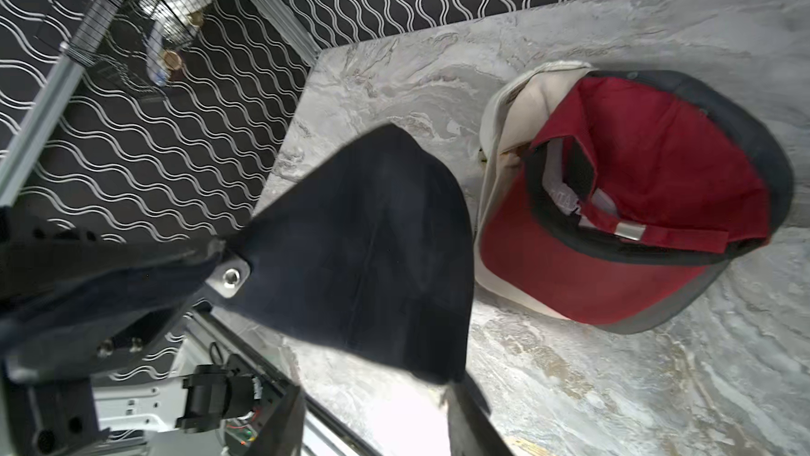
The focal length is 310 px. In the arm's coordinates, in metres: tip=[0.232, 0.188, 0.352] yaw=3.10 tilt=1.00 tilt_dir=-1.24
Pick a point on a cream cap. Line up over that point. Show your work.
Cream cap: at (519, 102)
Where the gripper would land: (522, 389)
Gap right in the image ≈ 0.061 m
Gap up in the image ≈ 0.275 m
Image right, in the arm's axes = (cos(yaw), sin(yaw)) = (cos(3.10), sin(3.10)) = (-0.999, 0.042)
Image up, in the arm's axes = (-sin(yaw), cos(yaw)) = (-0.042, -0.999)
Move = gap right × image right + gap up × image up = 0.061 × (-0.999, 0.042) + 0.275 × (-0.042, -0.999) = (-0.072, -0.272) m
Goal = tip + move = (0.232, 0.188) + (-0.072, -0.272) = (0.160, -0.084) m
Distance to move = √((-0.072)² + (-0.272)²) = 0.281 m
Lined up before the move (within 0.02 m)? 0.281 ≥ 0.02, so no
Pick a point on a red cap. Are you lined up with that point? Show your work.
Red cap: at (641, 187)
Where the gripper would land: (522, 389)
Gap right in the image ≈ 0.153 m
Gap up in the image ≈ 0.177 m
Image right, in the arm's axes = (cos(yaw), sin(yaw)) = (cos(3.10), sin(3.10)) = (-0.999, 0.042)
Image up, in the arm's axes = (-sin(yaw), cos(yaw)) = (-0.042, -0.999)
Move = gap right × image right + gap up × image up = 0.153 × (-0.999, 0.042) + 0.177 × (-0.042, -0.999) = (-0.160, -0.170) m
Goal = tip + move = (0.232, 0.188) + (-0.160, -0.170) = (0.072, 0.018) m
Distance to move = √((-0.160)² + (-0.170)²) = 0.233 m
Lined up (within 0.02 m)? 0.233 ≥ 0.02, so no
